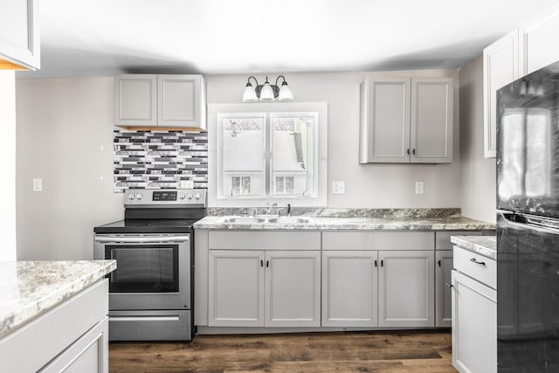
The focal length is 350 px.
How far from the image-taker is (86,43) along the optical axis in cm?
258

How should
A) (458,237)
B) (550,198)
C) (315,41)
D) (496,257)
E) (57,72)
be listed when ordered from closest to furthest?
(550,198) < (496,257) < (458,237) < (315,41) < (57,72)

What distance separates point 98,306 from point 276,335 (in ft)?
5.83

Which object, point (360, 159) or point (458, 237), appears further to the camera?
point (360, 159)

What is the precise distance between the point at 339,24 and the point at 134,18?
1.29 metres

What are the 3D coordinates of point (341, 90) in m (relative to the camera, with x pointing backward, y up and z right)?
(-3.26, 0.89, 0.57)

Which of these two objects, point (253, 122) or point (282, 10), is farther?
point (253, 122)

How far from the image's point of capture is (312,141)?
3.27m

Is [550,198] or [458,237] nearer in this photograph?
[550,198]

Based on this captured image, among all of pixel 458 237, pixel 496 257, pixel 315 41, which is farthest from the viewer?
pixel 315 41

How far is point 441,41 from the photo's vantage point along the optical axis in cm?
258

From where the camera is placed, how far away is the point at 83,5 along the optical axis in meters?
2.04

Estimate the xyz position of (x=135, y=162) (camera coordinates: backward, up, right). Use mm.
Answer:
(-3301, 220, -1340)

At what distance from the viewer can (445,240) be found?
107 inches

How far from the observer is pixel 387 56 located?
287 cm

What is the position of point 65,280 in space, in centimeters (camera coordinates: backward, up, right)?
(-111, -30, -67)

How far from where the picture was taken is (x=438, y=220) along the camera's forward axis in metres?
3.00

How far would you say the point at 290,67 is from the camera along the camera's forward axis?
3127mm

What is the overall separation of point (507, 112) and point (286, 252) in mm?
1734

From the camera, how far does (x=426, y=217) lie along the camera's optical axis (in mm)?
3199

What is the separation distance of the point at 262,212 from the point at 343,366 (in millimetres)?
1450

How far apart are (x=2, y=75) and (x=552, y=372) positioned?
2.39 meters

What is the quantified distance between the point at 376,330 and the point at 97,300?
226 cm
